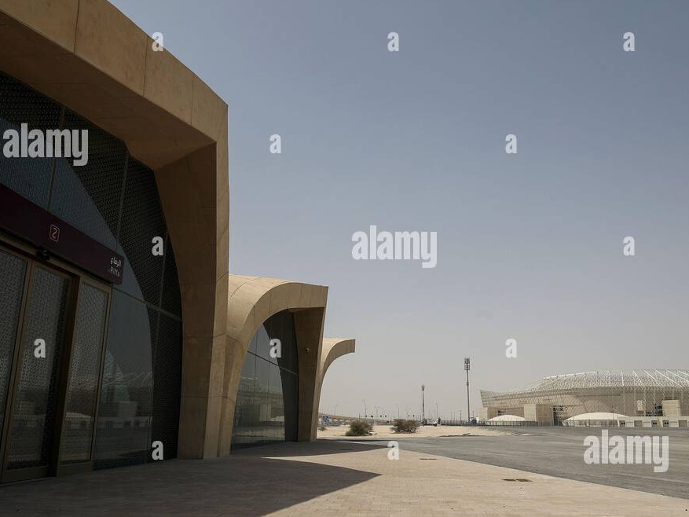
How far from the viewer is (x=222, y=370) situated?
1635 centimetres

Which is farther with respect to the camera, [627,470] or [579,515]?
[627,470]

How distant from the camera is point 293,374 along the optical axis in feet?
93.9

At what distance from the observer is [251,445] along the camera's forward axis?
21.6 m

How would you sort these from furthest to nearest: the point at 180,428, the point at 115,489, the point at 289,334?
the point at 289,334, the point at 180,428, the point at 115,489

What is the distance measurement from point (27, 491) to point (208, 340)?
7.19 m

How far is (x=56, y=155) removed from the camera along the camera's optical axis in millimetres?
10648

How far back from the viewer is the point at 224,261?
608 inches

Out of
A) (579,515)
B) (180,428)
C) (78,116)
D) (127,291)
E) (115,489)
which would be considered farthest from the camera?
(180,428)

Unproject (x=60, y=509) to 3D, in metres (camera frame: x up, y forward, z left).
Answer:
(-3.08, 7.23, 3.45)

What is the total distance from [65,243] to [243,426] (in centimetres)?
1201

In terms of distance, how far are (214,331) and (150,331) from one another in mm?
1824

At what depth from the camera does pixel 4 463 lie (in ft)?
30.5

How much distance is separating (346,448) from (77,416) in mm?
15510

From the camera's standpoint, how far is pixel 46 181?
34.0 ft

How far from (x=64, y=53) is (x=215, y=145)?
171 inches

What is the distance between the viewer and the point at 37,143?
10.1 meters

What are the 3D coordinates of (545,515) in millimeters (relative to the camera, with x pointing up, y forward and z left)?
(-3465, 7417, -2713)

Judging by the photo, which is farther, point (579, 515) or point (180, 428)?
point (180, 428)

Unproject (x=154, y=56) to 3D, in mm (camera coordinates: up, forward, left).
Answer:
(3390, 10174, 3169)

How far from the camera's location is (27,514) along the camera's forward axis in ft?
22.5

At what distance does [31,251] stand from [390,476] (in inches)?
330

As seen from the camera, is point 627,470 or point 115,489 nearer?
point 115,489
